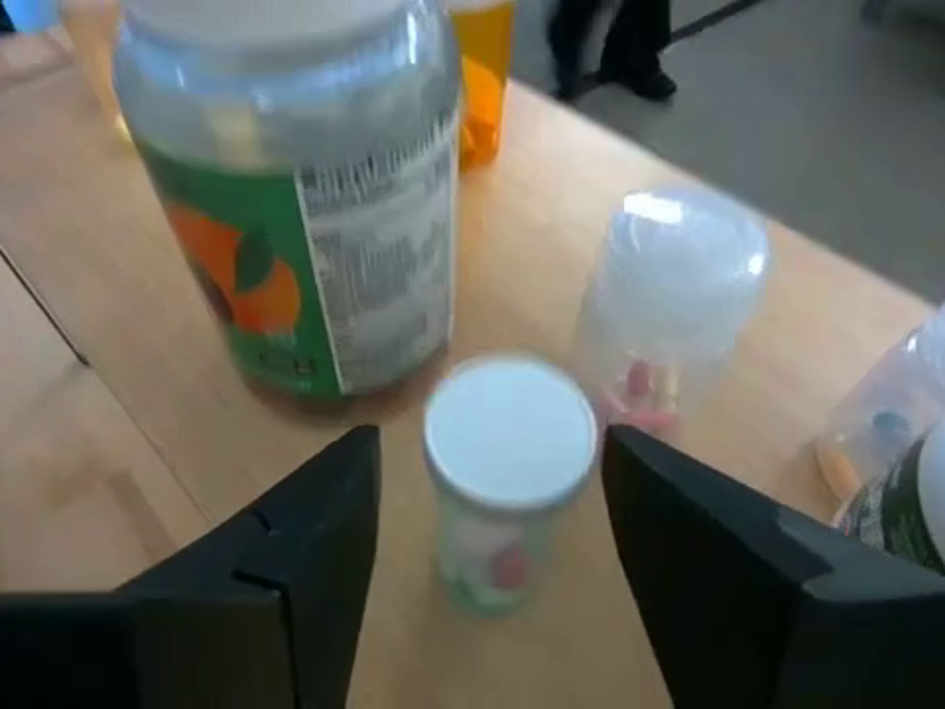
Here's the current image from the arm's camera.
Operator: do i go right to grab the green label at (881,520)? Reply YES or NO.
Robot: YES.
